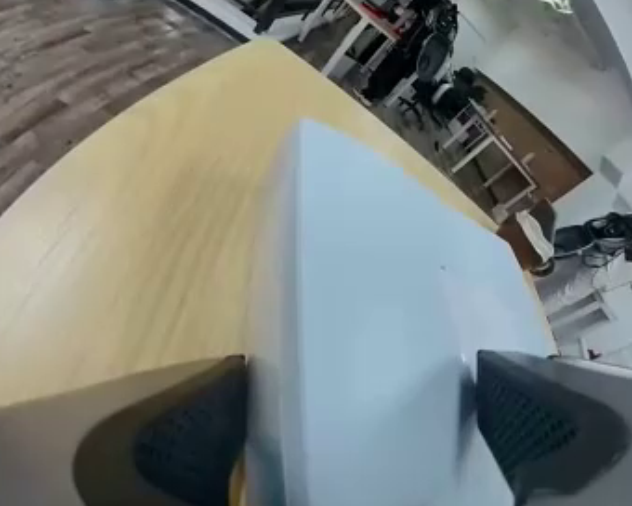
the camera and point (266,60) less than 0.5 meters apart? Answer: yep
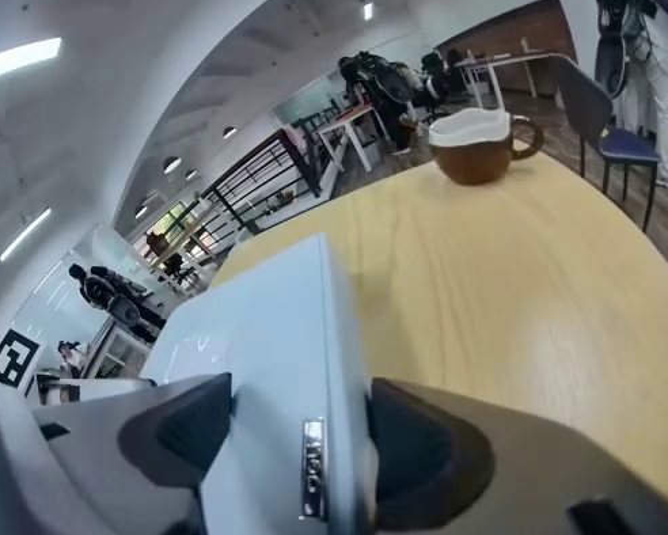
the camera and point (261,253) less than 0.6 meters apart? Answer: yep
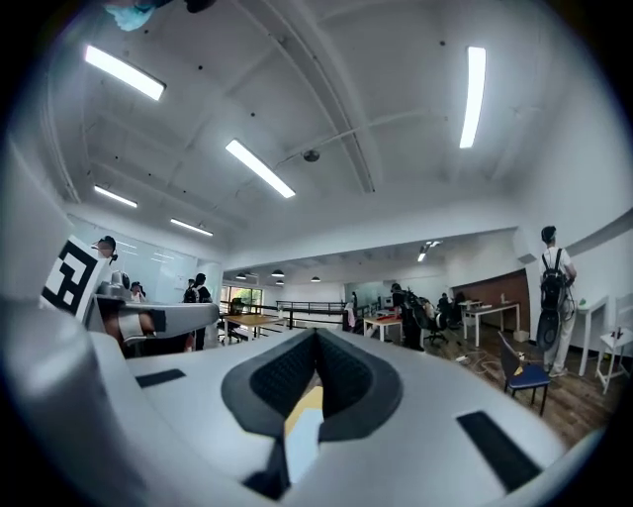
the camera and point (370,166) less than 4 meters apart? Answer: yep
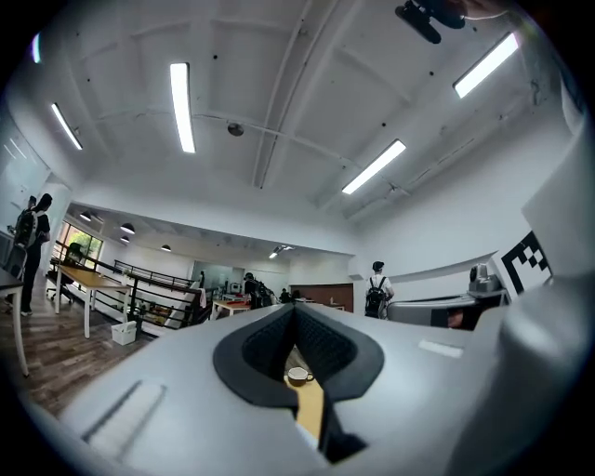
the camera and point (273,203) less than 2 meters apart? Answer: nope
